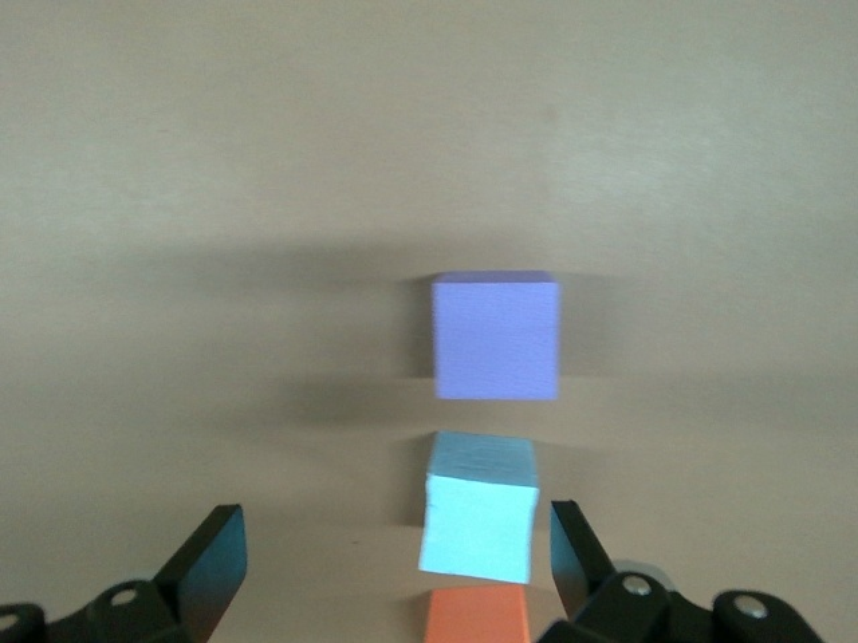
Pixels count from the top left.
### How far should the jaws open to grab the blue block at (480, 509) (cm)? Roughly is fine. Number only.
6

### Which is at less depth: the orange block at (477, 616) or the purple block at (496, 336)?
purple block

